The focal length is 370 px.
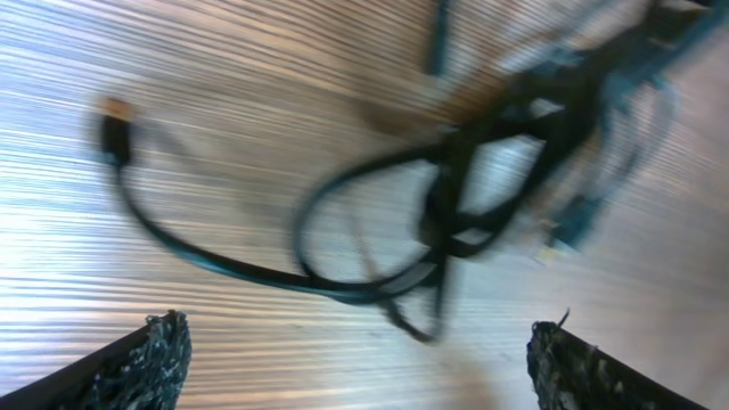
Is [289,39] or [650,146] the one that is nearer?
[289,39]

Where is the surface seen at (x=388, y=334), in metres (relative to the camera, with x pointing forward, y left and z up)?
(0.282, -0.018, -0.098)

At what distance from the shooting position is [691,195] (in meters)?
0.337

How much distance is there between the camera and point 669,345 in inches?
20.25

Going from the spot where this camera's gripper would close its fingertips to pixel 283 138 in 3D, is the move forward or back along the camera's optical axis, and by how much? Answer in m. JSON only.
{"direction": "forward", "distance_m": 0.084}

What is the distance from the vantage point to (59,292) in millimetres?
178

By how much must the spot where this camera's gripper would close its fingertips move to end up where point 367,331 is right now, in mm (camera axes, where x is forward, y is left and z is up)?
(177, -2, -59)

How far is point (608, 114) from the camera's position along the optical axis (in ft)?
0.812

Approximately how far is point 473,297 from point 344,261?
125 mm

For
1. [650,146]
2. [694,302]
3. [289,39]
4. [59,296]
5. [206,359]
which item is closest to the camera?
[289,39]

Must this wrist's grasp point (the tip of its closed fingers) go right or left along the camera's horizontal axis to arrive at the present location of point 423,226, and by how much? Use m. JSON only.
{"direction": "right", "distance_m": 0.038}

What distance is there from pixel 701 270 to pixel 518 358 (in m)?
0.252

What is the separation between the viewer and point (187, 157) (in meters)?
0.169

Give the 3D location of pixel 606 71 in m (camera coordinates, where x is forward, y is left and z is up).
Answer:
(0.222, -0.146, 0.082)

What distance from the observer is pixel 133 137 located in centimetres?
15.7

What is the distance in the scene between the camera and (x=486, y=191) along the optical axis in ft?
0.802

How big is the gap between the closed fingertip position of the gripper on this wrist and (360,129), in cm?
12.1

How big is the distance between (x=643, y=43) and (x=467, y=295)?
20.3 centimetres

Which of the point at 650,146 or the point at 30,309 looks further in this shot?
the point at 650,146

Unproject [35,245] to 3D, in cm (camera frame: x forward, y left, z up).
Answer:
(16.4, 14.8, -1.8)

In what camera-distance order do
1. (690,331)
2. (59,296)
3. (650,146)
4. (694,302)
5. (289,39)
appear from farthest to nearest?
(690,331), (694,302), (650,146), (59,296), (289,39)

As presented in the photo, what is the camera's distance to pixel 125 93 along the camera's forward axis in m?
0.148

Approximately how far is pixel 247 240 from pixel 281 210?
2.5 centimetres

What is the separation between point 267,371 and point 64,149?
18.4 centimetres

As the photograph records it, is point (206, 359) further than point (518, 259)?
No

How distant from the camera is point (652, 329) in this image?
461 millimetres

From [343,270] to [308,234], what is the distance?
1.52 inches
